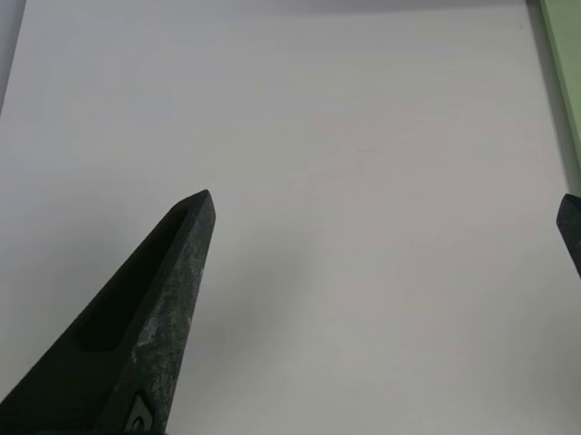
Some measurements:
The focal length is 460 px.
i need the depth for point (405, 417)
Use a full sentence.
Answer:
Point (405, 417) sits 26.5 centimetres from the camera.
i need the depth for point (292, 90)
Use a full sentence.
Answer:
Point (292, 90) sits 35.8 centimetres from the camera.
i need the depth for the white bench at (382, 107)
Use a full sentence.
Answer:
The white bench at (382, 107) sits 34.3 centimetres from the camera.
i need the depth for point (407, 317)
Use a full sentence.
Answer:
Point (407, 317) sits 28.6 centimetres from the camera.
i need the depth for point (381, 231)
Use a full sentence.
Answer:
Point (381, 231) sits 30.9 centimetres from the camera.
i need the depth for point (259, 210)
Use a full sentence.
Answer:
Point (259, 210) sits 32.6 centimetres from the camera.
